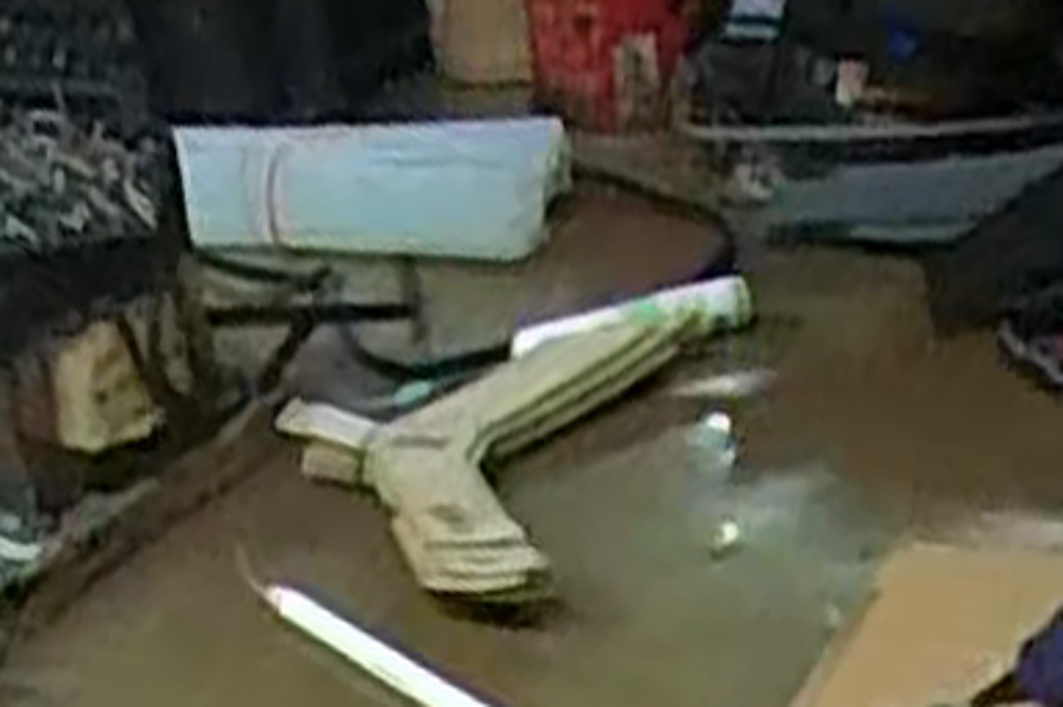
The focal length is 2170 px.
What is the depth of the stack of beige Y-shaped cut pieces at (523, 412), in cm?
69.7
